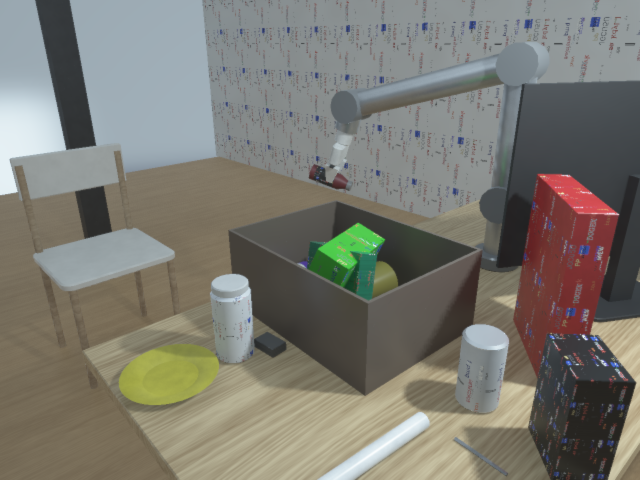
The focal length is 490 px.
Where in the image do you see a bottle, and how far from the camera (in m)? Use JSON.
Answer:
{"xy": [335, 183], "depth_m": 1.444}

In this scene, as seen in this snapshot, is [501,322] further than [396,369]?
Yes

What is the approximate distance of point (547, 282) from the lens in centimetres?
79.2

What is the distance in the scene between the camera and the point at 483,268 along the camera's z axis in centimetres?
120.4

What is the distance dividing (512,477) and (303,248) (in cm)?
65.4

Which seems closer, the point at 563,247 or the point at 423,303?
the point at 563,247

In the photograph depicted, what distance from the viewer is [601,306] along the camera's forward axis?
101.9 cm

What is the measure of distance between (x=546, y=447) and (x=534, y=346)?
0.227 m

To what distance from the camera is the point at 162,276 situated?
2813 millimetres

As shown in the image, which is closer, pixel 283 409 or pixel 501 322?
pixel 283 409

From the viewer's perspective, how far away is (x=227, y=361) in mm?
858

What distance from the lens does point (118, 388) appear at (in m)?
0.807

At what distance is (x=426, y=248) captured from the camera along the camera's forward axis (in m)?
0.994

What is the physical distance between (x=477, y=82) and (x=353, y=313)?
2.160 feet

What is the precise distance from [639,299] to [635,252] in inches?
4.64

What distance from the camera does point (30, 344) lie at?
219.4 centimetres

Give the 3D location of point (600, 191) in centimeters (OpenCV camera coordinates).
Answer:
(55.0, -9.5, 95.7)

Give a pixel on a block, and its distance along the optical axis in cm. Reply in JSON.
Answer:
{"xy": [270, 344], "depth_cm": 88.7}

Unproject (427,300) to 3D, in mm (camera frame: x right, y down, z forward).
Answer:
(182, 102, 825)

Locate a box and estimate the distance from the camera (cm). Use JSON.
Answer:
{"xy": [562, 262], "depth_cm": 72.9}
